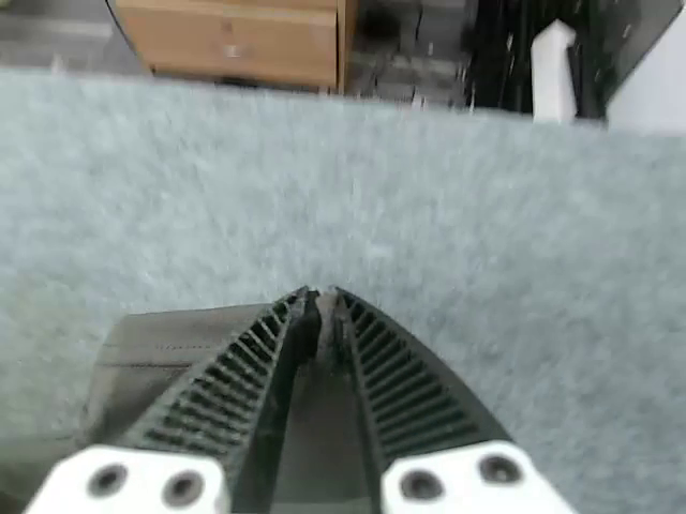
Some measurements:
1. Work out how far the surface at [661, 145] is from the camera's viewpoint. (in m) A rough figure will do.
0.33 m.
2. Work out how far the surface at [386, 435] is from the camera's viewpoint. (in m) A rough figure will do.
0.09 m.
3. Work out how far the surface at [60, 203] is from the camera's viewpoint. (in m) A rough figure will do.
0.33 m.
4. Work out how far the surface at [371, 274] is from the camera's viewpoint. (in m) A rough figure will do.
0.30 m.
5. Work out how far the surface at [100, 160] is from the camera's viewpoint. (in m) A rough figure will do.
0.34 m.
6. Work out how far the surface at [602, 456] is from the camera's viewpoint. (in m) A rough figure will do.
0.26 m.
